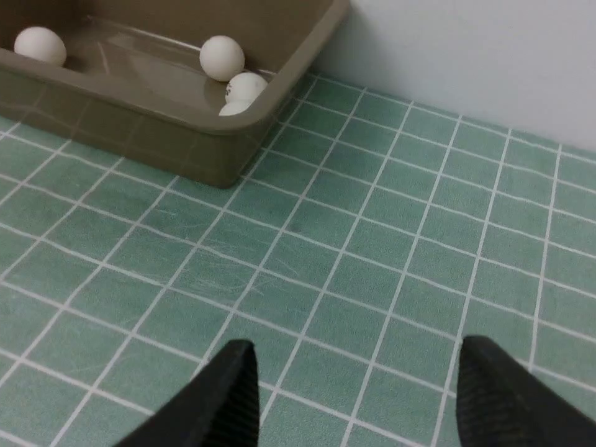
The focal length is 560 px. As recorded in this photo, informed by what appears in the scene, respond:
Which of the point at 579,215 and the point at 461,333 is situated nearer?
the point at 461,333

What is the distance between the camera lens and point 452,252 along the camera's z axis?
0.416m

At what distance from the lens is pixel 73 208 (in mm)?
423

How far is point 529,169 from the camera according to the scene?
48.9 centimetres

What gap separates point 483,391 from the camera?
9.8 centimetres

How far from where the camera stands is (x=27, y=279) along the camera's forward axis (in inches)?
14.88

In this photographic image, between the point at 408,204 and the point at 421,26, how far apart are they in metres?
0.166

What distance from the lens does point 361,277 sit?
0.394m

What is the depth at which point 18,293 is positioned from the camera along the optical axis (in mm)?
371

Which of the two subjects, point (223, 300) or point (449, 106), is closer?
point (223, 300)

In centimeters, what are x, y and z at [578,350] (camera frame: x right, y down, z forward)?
(18.7, 8.5, 36.4)

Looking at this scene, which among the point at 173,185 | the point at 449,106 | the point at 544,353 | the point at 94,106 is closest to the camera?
the point at 544,353

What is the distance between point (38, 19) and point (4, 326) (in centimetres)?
32.4

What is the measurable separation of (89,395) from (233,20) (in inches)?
14.15

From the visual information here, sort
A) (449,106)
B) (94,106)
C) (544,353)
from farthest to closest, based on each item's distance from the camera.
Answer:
(449,106)
(94,106)
(544,353)

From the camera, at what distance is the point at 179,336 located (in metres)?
0.356

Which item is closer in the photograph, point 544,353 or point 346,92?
point 544,353

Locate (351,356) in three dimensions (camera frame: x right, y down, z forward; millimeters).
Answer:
(34, 84, 352)

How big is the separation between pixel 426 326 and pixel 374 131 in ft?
0.679

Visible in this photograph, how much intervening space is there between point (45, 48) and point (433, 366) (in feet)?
1.356

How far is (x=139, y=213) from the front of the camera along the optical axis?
1.390ft

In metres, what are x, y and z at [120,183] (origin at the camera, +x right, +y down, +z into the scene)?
(-0.134, -0.030, 0.443)

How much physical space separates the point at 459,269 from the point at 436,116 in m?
0.186
